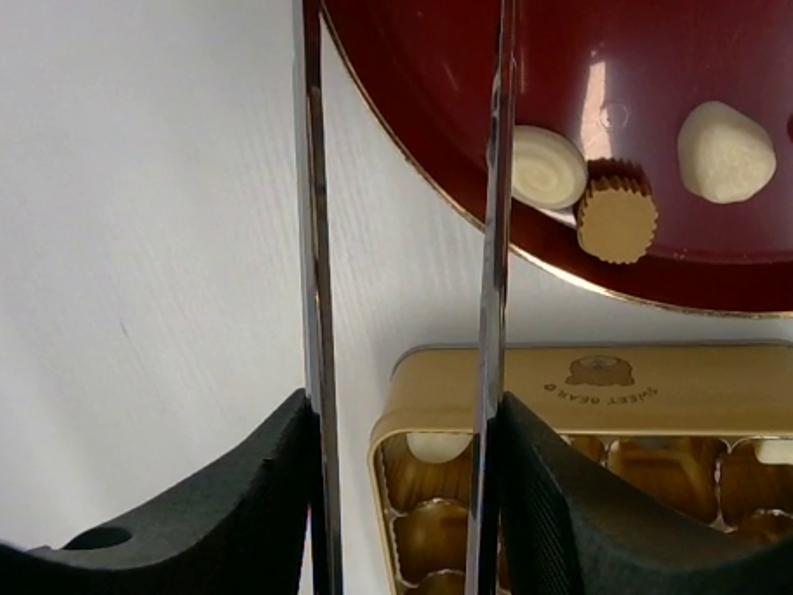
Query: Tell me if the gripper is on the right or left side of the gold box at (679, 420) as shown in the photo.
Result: left
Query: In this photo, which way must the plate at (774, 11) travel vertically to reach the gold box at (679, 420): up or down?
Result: down
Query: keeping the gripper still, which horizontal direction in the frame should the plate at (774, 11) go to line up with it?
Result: left
